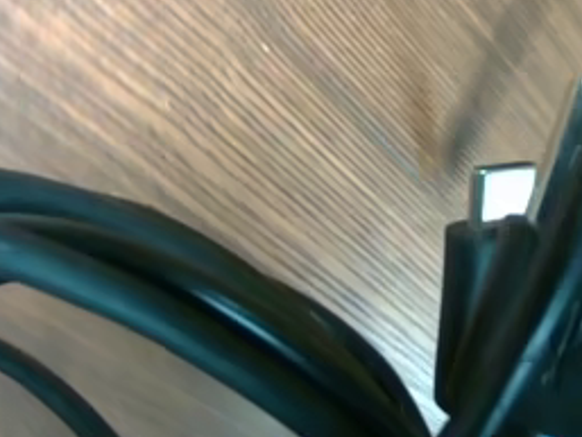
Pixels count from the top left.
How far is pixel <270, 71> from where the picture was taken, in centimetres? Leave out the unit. 22.4
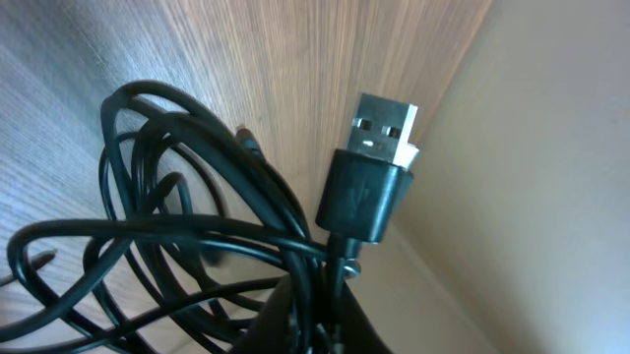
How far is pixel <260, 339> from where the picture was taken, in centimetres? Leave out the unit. 5.8
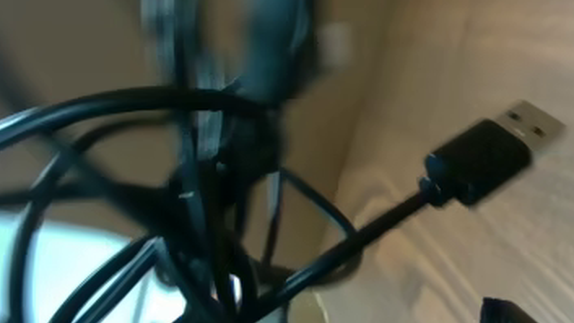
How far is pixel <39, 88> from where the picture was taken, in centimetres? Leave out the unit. 74.9
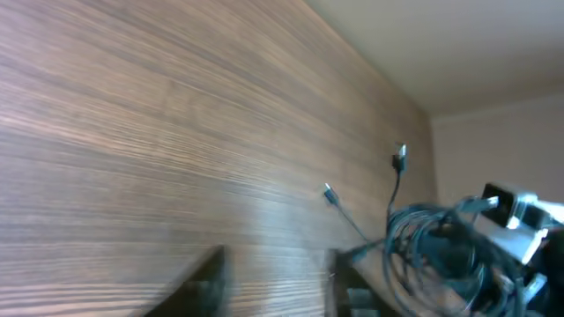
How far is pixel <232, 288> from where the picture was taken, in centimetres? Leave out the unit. 35.0
